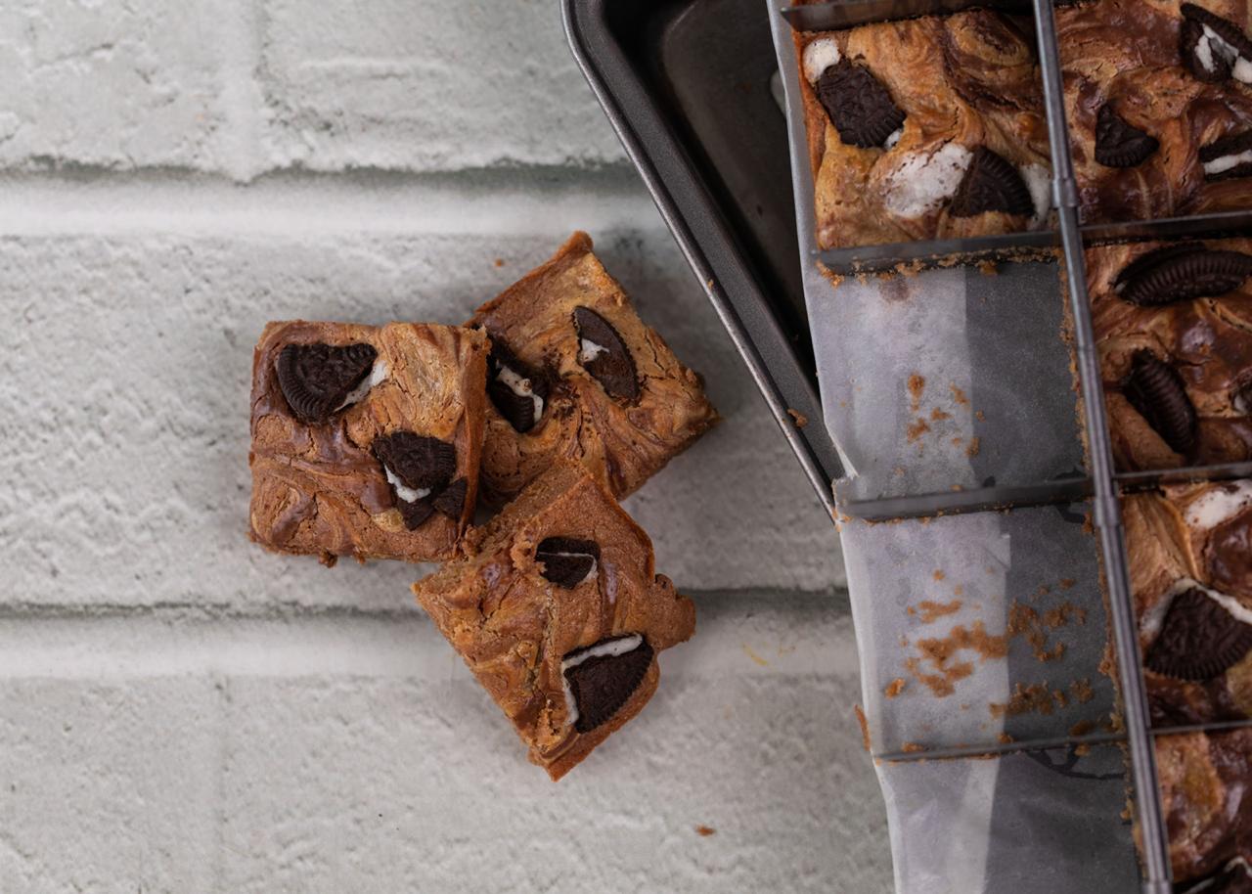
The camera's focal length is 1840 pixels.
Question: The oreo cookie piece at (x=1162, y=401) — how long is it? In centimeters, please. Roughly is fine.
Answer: 3 centimeters

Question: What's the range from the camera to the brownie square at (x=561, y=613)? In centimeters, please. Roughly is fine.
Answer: 52 centimeters

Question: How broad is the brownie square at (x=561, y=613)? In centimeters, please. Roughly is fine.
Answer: 7 centimeters

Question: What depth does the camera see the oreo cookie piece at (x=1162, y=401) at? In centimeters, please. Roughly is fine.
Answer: 47 centimeters

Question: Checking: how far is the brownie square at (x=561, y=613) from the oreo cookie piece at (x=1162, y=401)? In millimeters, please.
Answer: 175 millimeters

